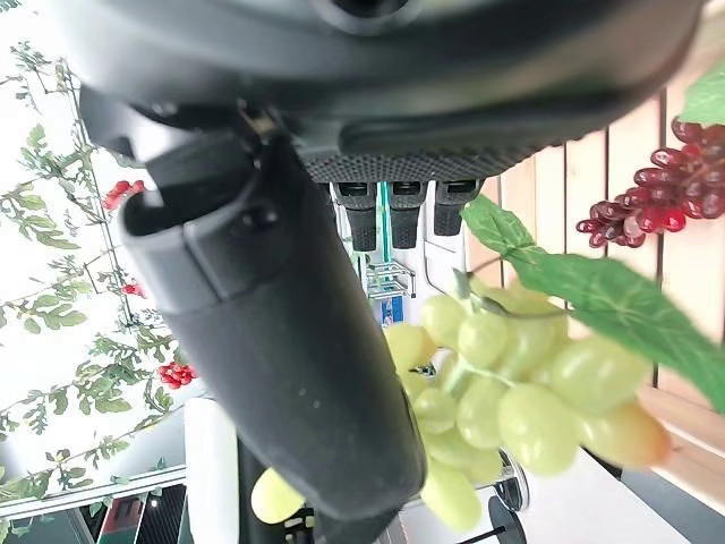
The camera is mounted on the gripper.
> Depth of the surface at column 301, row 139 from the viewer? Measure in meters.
From the lens, the surface at column 301, row 139 is about 0.06m away.
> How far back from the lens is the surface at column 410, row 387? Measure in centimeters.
The surface at column 410, row 387 lies at roughly 14cm from the camera.
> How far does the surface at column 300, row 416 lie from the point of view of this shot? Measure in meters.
From the viewpoint of this photo, the surface at column 300, row 416 is 0.07m away.
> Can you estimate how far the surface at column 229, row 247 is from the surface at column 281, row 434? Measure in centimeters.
Taking depth into account, the surface at column 281, row 434 and the surface at column 229, row 247 are 4cm apart.
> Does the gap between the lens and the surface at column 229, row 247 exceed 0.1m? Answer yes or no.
No
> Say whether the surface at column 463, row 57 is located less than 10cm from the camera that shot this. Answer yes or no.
Yes
